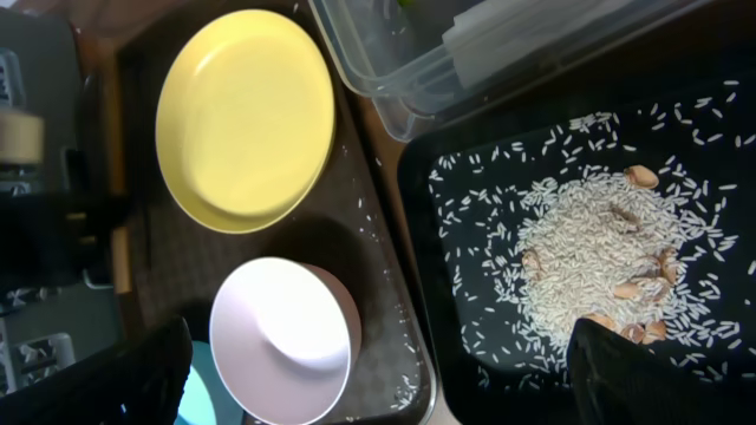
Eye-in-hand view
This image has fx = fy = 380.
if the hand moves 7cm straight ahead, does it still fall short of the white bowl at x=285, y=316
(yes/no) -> yes
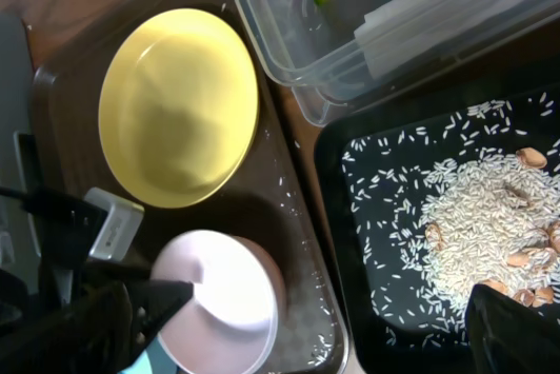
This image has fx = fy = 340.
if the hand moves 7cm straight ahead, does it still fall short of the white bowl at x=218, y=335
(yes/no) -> yes
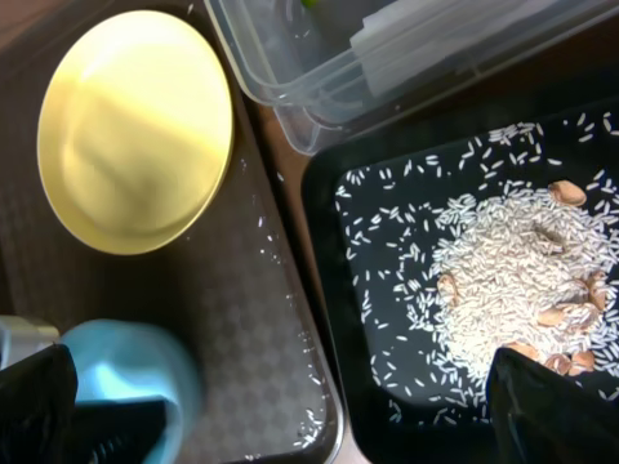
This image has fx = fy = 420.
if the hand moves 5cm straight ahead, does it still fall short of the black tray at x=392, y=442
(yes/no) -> yes
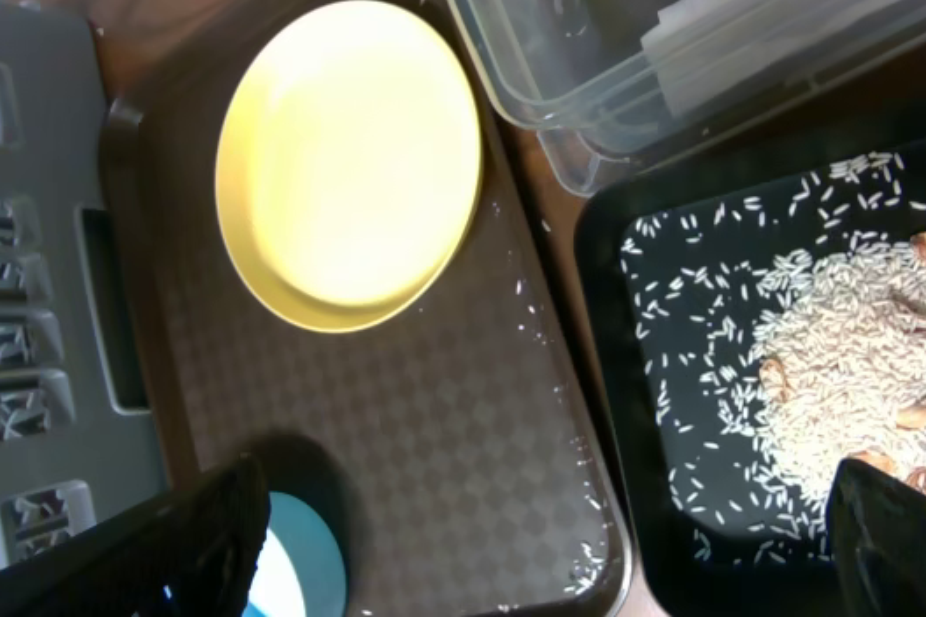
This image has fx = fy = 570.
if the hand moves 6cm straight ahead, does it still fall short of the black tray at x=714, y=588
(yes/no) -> yes
